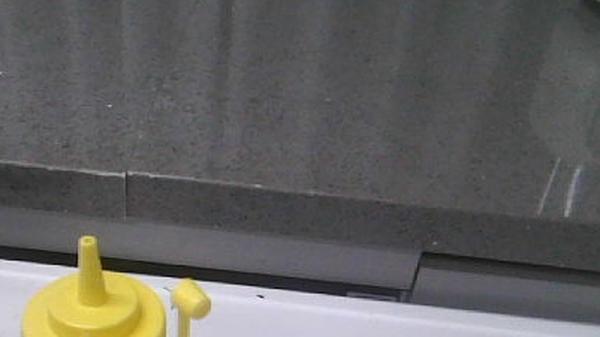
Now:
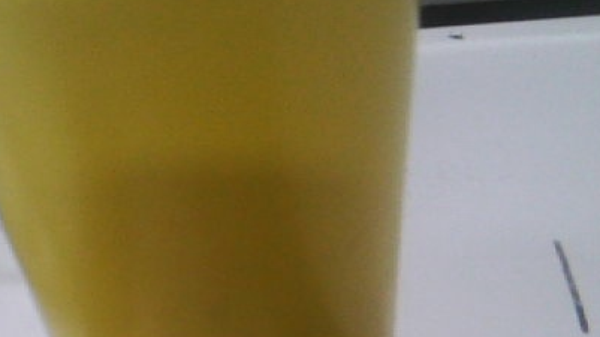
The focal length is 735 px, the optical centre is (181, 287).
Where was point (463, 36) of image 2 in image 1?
[264, 296]
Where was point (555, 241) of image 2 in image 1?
out of view
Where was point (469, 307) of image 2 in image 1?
out of view
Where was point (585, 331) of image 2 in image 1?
out of view
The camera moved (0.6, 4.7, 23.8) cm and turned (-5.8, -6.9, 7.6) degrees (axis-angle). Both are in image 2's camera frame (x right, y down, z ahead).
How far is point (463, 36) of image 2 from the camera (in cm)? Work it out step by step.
In image 1: (264, 296)
Lens distortion: small
Corrected for the turn = (264, 296) rotated by (5.8, 6.9, -7.6) degrees = (351, 204)
Parallax in y = 204 - 36 = 168 px
Pixels from centre = 204 - 287 = -83 px
Depth = (focal length · move down - pixels from centre · move ahead) / parallax = (735 · 4.7 - (-83) · 23.8) / 168 = (3454.5 - (-1975.4)) / 168 = 5429.9 / 168 = 32.3 cm
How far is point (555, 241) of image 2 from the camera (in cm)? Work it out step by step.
In image 1: out of view, so can't triangulate
Depth ≈ 23.3 cm
